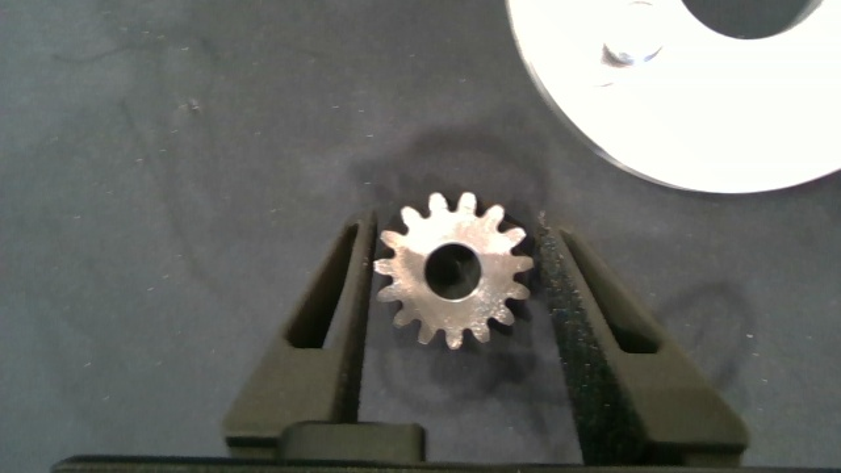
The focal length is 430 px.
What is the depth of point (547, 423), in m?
0.144
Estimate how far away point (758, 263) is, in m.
0.136
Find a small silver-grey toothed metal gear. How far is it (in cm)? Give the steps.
Position in the image: (454, 267)
Opposite edges: (454, 212), (454, 348)
Size in the image = 348 − 212 = 136 px
Actual size ≈ 3.9 cm
Depth = focal length × actual size / size in the image = 430 × 3.9 / 136 = 12.3 cm
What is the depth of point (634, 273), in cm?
13.6
